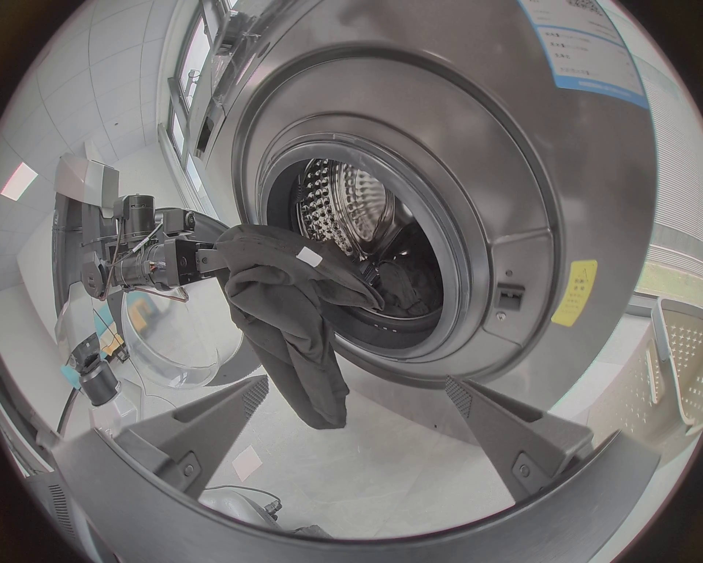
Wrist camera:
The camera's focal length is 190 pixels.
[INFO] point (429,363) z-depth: 0.234 m
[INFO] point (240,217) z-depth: 0.322 m
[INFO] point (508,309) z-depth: 0.125 m
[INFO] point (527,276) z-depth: 0.102 m
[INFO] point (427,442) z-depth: 0.370 m
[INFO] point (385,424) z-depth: 0.446 m
